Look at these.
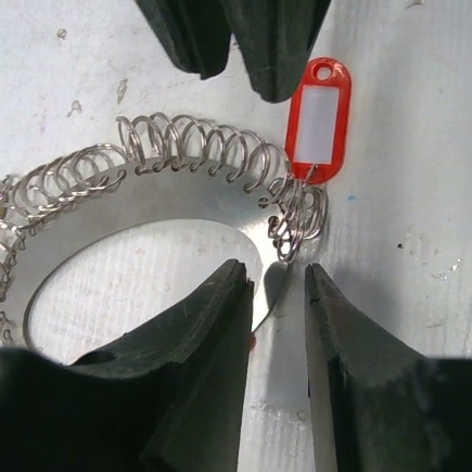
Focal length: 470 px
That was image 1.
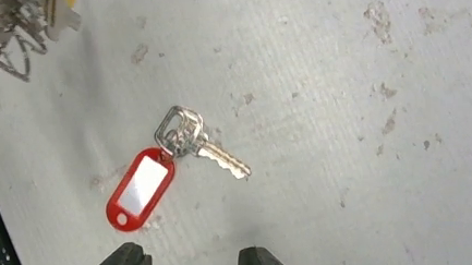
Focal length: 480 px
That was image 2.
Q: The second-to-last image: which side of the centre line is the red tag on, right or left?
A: right
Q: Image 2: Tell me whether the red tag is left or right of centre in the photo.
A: left
